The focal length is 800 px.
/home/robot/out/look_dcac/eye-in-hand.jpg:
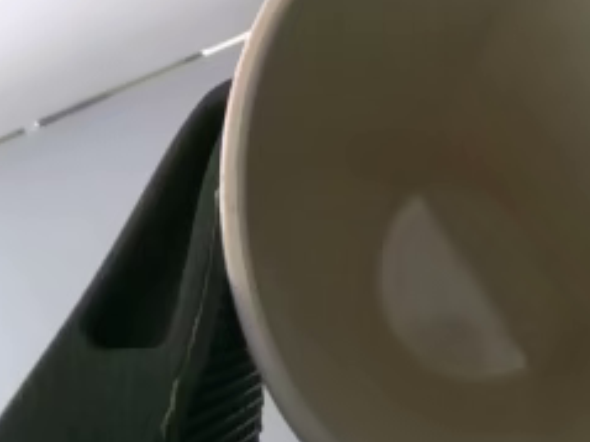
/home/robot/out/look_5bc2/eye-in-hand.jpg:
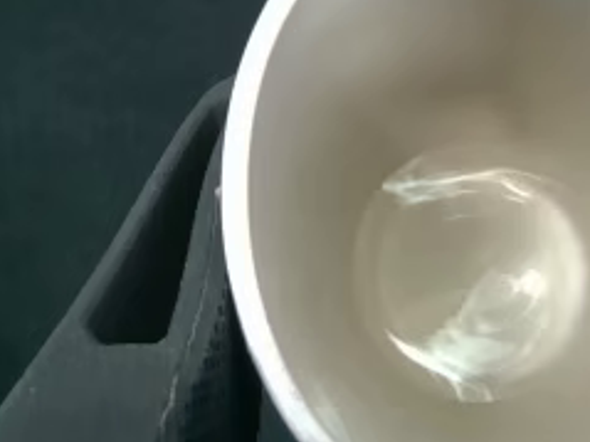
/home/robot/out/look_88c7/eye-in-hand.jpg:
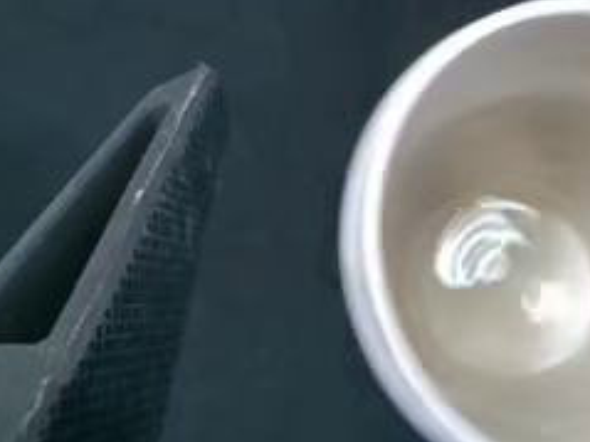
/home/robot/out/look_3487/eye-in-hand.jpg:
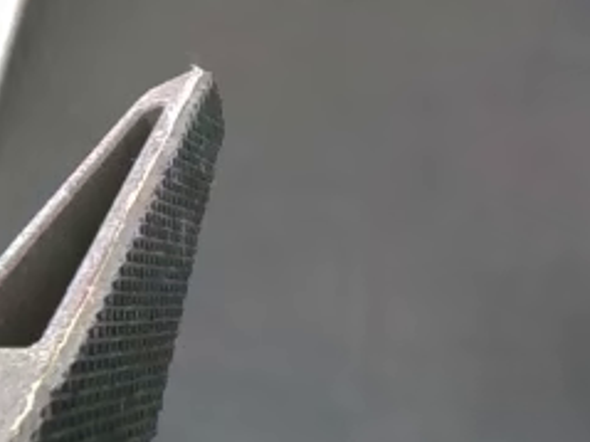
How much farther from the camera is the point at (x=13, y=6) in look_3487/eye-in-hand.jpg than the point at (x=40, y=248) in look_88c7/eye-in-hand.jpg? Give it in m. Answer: 0.496 metres
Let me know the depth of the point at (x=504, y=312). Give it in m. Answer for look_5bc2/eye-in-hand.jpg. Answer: 0.138 metres
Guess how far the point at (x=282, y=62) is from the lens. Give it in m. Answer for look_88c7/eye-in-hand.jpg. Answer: 0.227 metres
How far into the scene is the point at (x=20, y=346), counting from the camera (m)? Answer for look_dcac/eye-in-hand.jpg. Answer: 0.491 metres
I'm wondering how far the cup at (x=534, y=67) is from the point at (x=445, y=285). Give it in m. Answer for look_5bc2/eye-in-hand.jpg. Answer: 0.043 metres
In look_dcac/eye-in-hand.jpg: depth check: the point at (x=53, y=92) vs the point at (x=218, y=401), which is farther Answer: the point at (x=53, y=92)
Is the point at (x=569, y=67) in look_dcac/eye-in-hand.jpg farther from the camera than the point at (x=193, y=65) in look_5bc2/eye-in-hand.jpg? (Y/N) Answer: N
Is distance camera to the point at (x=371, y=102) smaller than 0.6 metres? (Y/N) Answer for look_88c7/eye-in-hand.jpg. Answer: Y
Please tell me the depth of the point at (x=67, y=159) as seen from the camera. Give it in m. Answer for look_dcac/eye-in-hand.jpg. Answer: 0.528 metres
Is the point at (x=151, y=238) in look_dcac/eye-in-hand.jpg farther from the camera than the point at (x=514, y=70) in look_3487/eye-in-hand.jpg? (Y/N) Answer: N
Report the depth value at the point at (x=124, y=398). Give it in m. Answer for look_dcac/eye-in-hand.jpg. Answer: 0.078 metres
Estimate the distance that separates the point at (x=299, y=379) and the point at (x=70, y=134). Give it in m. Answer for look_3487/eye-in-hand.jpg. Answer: 0.222 metres
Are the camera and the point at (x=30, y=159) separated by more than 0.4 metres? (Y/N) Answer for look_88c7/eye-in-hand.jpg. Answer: N
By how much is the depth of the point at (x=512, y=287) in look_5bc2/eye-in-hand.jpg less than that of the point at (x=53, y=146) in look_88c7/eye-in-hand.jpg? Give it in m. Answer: 0.090 metres
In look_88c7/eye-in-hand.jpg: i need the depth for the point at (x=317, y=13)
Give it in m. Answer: 0.228 metres
